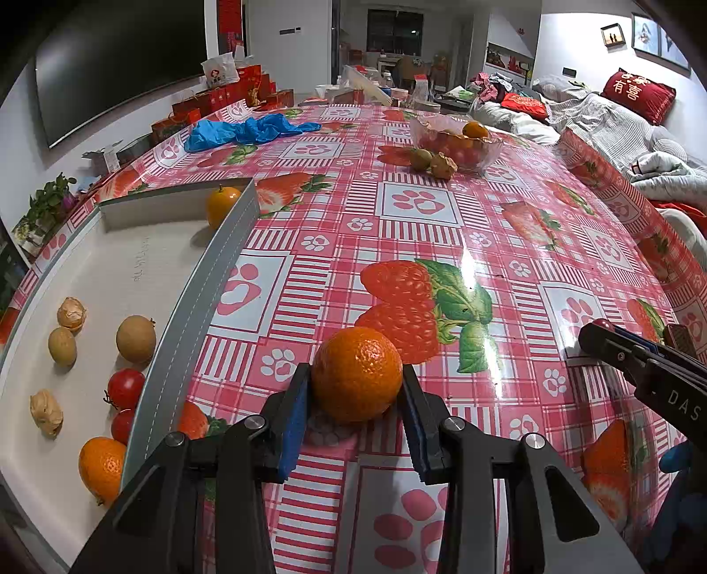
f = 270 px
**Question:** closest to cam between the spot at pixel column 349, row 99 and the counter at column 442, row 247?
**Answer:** The counter at column 442, row 247.

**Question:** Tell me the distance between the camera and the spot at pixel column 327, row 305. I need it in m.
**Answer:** 0.156 m.

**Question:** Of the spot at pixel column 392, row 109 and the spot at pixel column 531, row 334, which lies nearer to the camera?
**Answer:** The spot at pixel column 531, row 334.

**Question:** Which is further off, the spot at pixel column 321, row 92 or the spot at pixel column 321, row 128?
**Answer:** The spot at pixel column 321, row 92.

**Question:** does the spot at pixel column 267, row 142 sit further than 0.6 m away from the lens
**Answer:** No.

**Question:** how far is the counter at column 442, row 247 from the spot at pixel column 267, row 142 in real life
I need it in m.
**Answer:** 0.322 m.

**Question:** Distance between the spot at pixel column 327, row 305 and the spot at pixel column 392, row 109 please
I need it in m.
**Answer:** 0.536 m.

